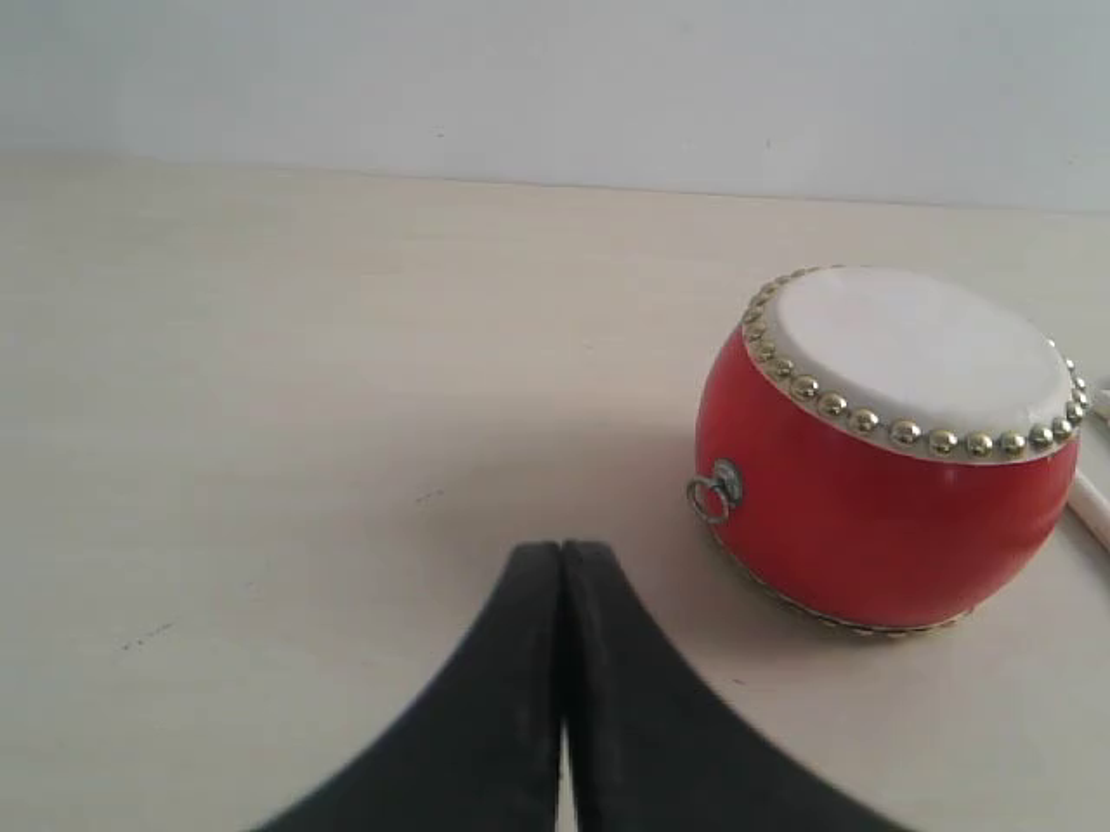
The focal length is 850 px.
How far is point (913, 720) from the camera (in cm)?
30.7
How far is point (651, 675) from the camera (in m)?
0.08
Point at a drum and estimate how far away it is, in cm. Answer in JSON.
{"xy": [885, 451], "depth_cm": 28.0}
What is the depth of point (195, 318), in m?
0.48
